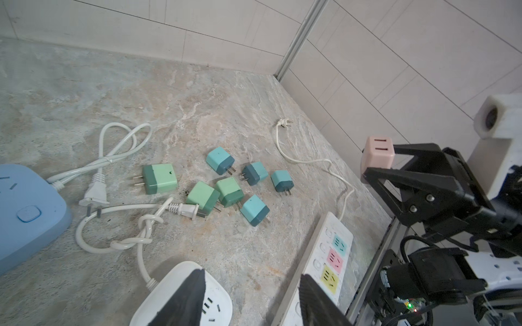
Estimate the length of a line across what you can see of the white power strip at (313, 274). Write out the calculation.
Actual size ≈ 8.9 cm
Edge pixels: (297, 267), (341, 287)
Size in pixels = √((341 - 297)² + (287 - 267)²) = 48 px
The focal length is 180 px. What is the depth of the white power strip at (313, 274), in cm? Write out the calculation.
Depth = focal length · actual size / size in pixels = 180 · 8.9 / 48 = 33.4 cm
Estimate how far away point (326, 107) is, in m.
0.762
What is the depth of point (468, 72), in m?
0.484
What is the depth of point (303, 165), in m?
0.552
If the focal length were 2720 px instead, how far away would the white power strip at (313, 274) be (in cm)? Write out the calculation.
Depth = focal length · actual size / size in pixels = 2720 · 8.9 / 48 = 504.3 cm
